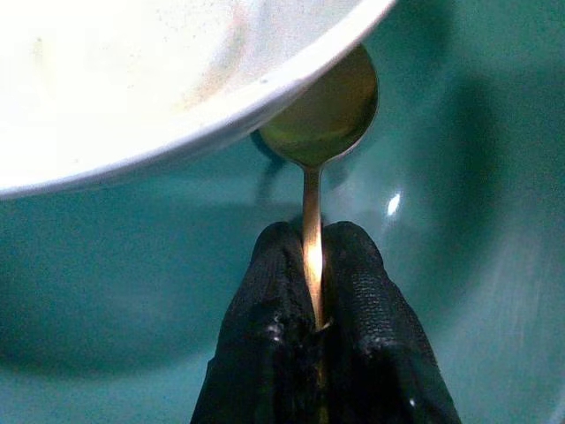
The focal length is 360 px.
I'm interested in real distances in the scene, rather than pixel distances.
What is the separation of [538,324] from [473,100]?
0.062 metres

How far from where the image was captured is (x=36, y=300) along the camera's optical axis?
0.336ft

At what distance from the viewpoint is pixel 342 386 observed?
63 mm

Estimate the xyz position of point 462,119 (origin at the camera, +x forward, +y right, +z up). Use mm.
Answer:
(104, 52, 26)

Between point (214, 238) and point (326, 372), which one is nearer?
point (326, 372)

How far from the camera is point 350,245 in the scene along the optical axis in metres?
0.078

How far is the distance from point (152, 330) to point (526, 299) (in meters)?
0.100

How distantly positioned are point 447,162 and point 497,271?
0.108 ft

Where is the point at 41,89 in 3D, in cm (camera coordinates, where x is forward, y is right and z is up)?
(10.4, -7.0, 3.4)

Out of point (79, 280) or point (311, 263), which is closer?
point (311, 263)

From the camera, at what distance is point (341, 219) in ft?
0.352

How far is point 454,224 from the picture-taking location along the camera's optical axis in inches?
3.92

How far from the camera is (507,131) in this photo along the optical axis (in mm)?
98

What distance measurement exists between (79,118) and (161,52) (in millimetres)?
31

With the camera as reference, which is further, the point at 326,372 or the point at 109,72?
the point at 109,72

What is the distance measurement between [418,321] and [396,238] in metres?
0.042

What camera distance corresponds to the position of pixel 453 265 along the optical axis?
9.7 centimetres

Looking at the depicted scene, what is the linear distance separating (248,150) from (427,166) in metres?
0.054

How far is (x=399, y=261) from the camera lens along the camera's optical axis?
4.07 inches

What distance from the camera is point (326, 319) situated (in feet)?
0.238

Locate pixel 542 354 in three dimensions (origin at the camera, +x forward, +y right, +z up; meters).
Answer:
(0.081, 0.059, -0.033)
